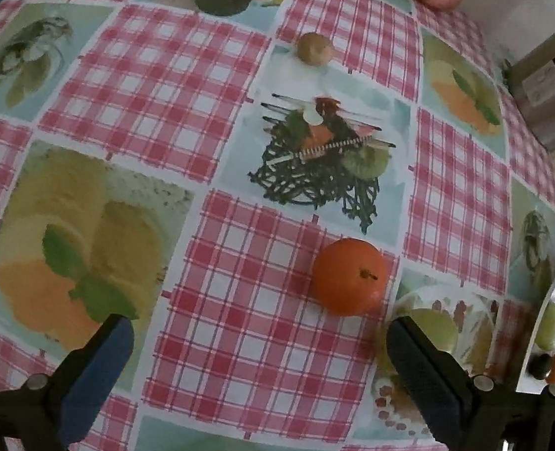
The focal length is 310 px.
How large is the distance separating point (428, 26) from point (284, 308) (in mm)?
320

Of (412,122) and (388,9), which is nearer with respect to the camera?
(412,122)

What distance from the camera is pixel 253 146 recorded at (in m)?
0.176

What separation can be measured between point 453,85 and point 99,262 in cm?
32.0

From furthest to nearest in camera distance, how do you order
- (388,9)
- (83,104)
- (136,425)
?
(388,9) > (83,104) > (136,425)

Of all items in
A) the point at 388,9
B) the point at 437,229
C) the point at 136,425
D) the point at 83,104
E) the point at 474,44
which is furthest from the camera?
the point at 474,44

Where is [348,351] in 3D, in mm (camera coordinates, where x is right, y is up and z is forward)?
(43, -74, 166)

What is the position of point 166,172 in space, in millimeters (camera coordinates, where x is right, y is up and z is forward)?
(-62, 29, 161)

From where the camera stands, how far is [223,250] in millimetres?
160

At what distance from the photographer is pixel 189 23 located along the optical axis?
0.183 m

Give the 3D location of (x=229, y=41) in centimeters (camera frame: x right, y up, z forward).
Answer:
(-3.3, 13.1, 18.7)

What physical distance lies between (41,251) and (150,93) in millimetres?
116

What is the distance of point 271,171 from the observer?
6.91 inches

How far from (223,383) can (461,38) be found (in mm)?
418

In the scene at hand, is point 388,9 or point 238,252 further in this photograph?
point 388,9

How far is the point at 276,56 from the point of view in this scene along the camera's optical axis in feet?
0.633

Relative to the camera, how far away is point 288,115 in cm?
18.6

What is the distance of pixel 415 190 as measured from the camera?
198 mm

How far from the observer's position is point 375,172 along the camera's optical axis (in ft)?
0.630

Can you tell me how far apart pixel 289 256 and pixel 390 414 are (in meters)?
0.128

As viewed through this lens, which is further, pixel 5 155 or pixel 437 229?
pixel 437 229

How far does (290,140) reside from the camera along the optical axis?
7.19 inches

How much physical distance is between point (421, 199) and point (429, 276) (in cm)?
5.4
